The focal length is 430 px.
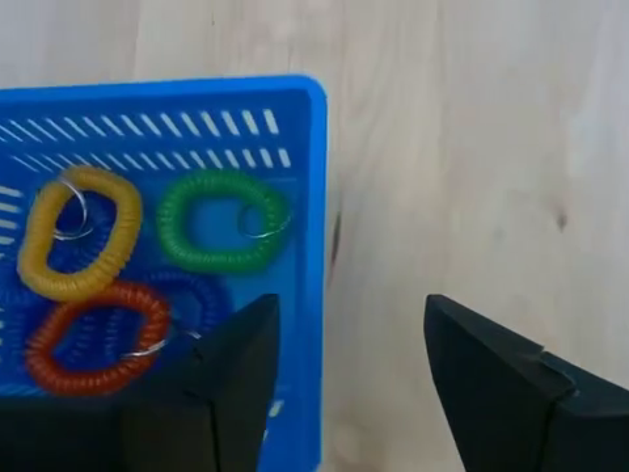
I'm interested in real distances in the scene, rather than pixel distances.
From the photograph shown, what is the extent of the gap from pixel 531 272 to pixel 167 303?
0.141m

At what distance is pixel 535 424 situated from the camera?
0.062 m

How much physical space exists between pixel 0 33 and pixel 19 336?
15.3 cm

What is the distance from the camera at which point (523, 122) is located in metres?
0.175

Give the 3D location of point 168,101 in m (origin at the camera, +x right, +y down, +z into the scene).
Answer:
(-0.045, -0.042, 0.131)

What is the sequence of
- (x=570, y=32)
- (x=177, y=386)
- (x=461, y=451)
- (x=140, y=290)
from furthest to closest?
(x=570, y=32)
(x=140, y=290)
(x=461, y=451)
(x=177, y=386)

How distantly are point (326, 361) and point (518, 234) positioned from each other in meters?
0.091

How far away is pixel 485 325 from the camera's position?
0.086m

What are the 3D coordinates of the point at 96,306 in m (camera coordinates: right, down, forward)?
(-0.084, 0.027, 0.162)

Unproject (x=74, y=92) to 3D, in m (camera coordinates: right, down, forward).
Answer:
(-0.075, -0.045, 0.132)

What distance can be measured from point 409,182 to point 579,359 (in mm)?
93

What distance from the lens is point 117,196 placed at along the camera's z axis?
16.5 cm

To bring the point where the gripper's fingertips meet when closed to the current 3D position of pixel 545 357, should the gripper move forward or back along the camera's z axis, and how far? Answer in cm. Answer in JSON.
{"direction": "back", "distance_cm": 3.7}

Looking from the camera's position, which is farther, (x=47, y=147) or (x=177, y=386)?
(x=47, y=147)

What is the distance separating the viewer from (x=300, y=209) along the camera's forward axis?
0.172 metres

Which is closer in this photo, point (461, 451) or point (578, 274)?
point (461, 451)

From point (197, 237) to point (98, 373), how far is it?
0.062m

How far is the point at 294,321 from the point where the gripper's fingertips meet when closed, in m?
0.062

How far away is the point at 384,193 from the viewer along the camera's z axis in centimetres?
17.6

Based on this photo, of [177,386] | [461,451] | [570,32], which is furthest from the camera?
[570,32]

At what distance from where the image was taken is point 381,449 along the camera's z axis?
0.160 metres

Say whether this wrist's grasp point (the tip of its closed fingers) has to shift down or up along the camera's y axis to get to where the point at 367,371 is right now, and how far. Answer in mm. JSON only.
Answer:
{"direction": "down", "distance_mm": 33}

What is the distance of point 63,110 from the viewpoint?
0.137m

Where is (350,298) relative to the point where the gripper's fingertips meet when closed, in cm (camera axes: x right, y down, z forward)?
(0.5, 0.5, 6.1)

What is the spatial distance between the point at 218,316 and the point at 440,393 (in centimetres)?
9.8

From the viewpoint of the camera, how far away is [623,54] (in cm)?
17.5

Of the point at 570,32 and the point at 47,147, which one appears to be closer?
the point at 47,147
